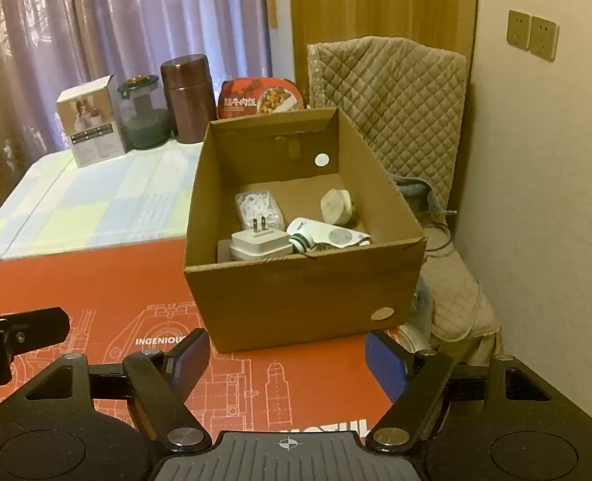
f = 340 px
### Where along the depth axis is the point at column 10, row 147, counting from the camera?
~145cm

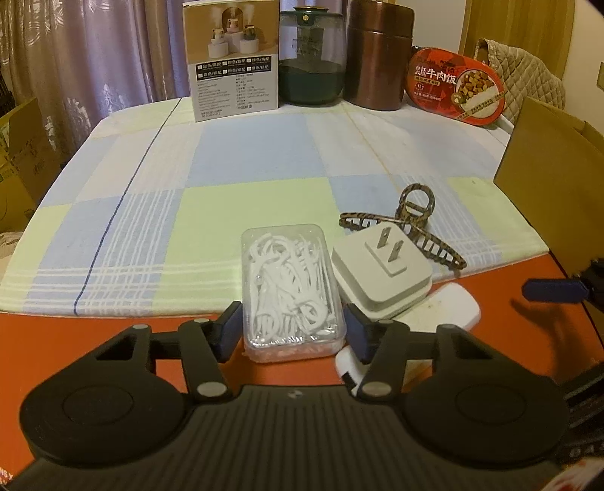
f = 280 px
### Where along the depth axis is the point at column 371, row 343, counting from the camera?
~10cm

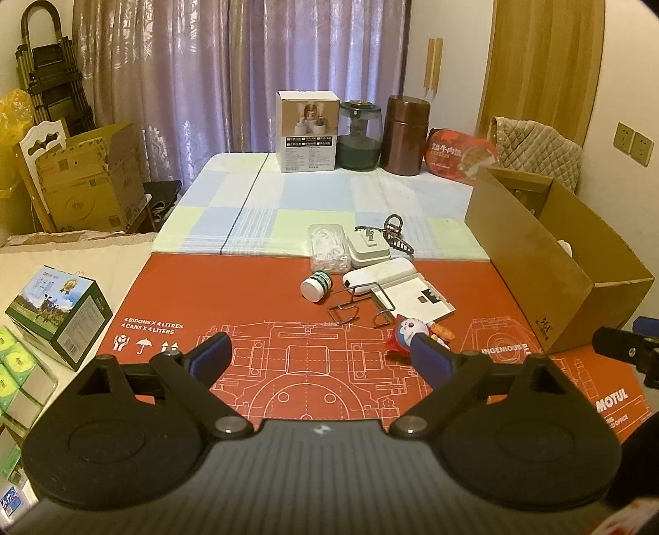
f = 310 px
### Where along the depth axis is the point at column 83, row 95, counting from the camera?
~120cm

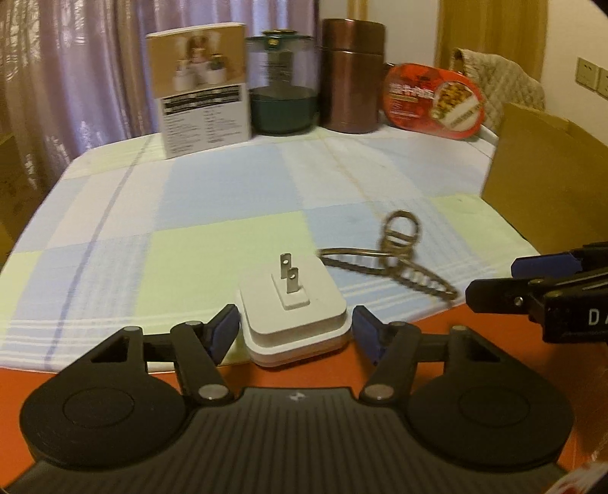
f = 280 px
### Where along the depth axis is the point at column 407, row 105, counting from the camera?
~44cm

